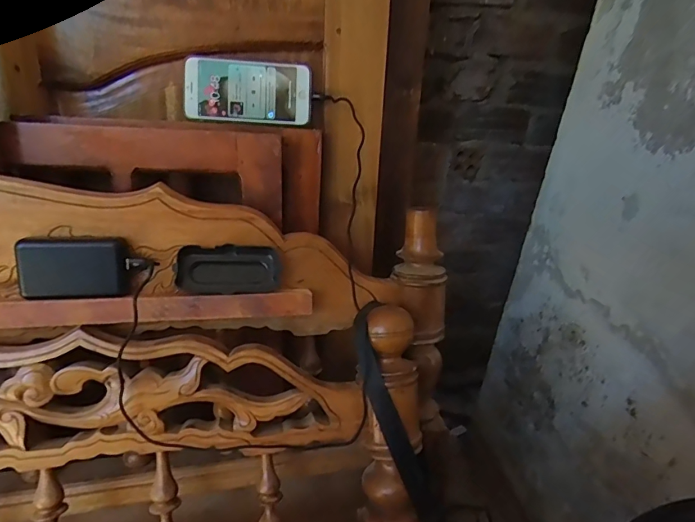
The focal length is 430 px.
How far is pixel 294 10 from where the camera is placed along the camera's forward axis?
536 millimetres

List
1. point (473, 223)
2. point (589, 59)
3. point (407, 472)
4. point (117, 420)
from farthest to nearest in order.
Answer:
1. point (473, 223)
2. point (589, 59)
3. point (407, 472)
4. point (117, 420)

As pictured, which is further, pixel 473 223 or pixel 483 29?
pixel 473 223

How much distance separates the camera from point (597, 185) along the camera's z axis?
610 millimetres

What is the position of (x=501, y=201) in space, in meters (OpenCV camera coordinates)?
(0.398, -0.155, 1.123)

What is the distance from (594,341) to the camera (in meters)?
0.62

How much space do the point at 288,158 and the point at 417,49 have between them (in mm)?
278

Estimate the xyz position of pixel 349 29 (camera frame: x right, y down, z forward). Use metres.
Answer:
(0.002, -0.291, 0.545)

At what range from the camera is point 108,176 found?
1.648 feet

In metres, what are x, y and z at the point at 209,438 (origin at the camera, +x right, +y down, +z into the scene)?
(-0.148, 0.190, 0.466)

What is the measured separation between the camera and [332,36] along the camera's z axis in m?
0.55

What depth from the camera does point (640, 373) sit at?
0.55 meters

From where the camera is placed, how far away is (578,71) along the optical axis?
2.137 feet

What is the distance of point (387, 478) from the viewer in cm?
51.0

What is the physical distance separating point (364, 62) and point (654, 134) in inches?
14.40

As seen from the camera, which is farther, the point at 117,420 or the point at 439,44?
the point at 439,44

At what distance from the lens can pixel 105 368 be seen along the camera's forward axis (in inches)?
17.47

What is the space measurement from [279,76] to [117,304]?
334mm

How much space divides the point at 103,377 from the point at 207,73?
0.37m

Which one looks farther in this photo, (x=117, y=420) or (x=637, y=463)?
(x=637, y=463)

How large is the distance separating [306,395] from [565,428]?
0.45 metres

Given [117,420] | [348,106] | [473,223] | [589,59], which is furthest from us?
[473,223]

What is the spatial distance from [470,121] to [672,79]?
0.64 metres
